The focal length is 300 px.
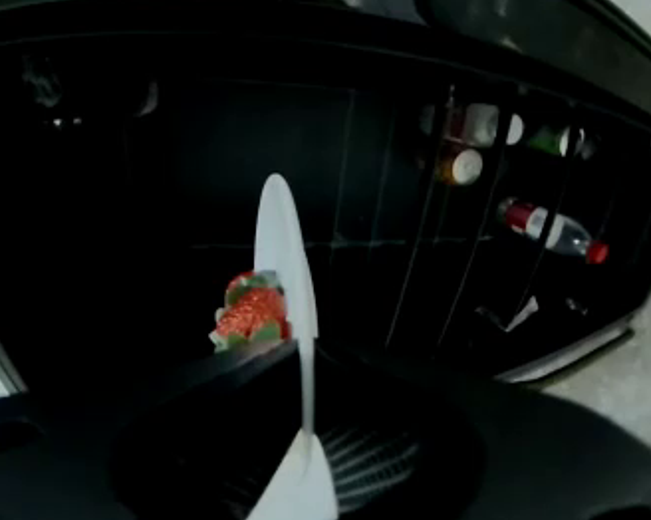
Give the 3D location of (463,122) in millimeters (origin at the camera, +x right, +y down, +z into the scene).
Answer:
(194, -181, 364)

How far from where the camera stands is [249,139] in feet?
1.313

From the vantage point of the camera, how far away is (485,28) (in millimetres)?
90

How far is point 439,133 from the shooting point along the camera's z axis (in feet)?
0.656

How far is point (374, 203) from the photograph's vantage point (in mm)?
478

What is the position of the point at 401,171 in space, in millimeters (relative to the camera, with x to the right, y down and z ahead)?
(124, -137, 457)

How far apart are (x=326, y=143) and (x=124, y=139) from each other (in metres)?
0.299

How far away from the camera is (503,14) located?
85 millimetres

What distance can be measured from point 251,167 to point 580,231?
1.802 feet

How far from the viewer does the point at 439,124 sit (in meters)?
0.195

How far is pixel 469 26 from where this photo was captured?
89 mm

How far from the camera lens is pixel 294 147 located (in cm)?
41.7

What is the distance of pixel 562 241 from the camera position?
1.487ft

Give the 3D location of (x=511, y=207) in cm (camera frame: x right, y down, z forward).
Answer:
(35.1, -8.5, 51.5)
